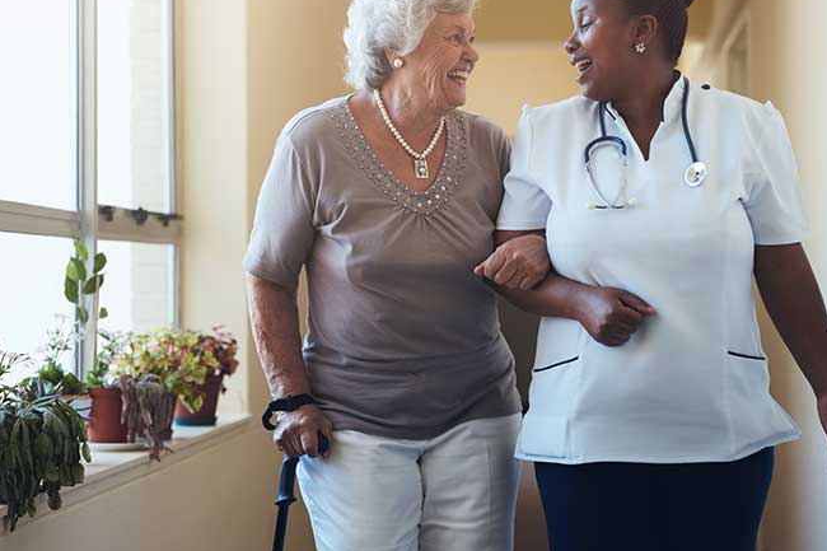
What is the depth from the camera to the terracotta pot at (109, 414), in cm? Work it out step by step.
Edge pixels: (107, 386), (107, 443)
Real size across the view ~ 12.7 cm
Size in the image = 443 - 386 = 57 px
Focal length ~ 1290 px
Distance = focal length * real size / size in the image = 1290 * 12.7 / 57 = 287.4 cm
